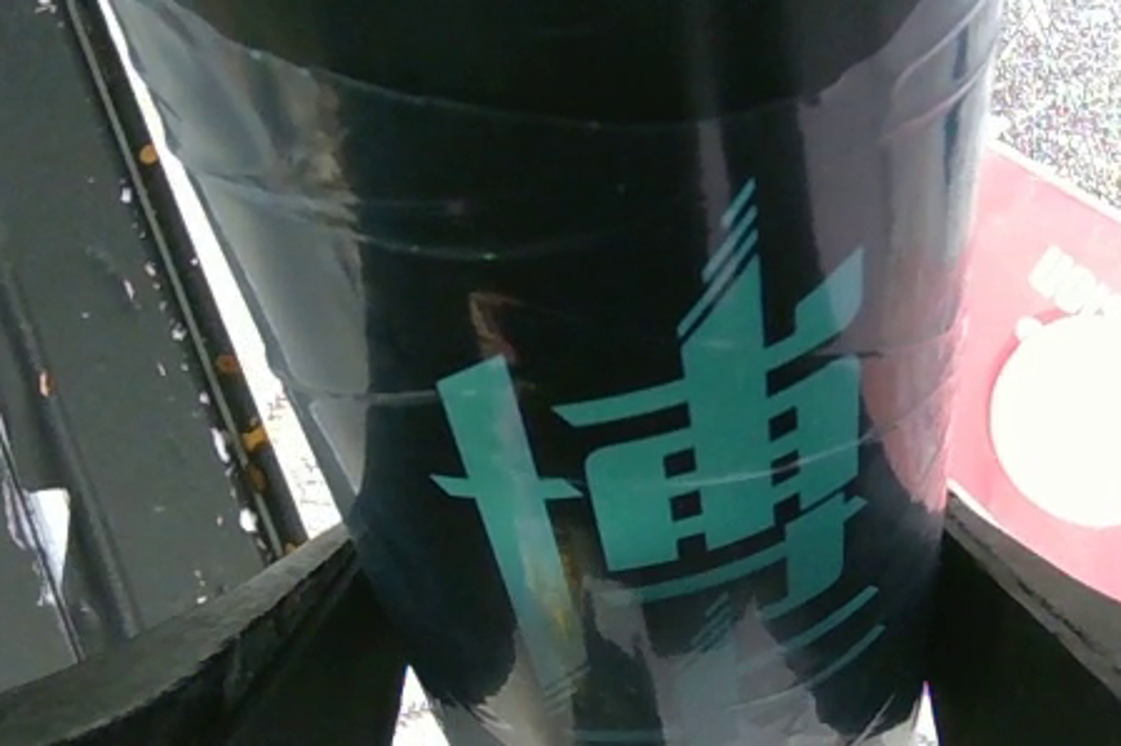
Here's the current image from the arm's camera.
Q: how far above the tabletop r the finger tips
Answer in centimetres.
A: 19.4 cm
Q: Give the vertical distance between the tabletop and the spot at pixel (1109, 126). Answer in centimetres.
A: 0.0 cm
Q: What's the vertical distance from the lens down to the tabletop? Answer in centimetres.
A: 34.4 cm
